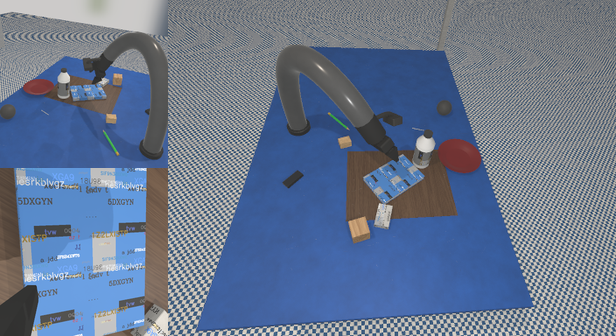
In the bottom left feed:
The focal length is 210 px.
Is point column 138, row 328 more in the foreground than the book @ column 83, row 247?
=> No.
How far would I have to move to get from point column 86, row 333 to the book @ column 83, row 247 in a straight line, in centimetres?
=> 8.9cm.
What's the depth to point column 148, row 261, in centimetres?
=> 24.8cm.
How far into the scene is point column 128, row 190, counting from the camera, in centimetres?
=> 20.8cm.
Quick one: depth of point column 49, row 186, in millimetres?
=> 183mm.
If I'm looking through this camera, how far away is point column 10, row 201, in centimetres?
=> 19.0cm.
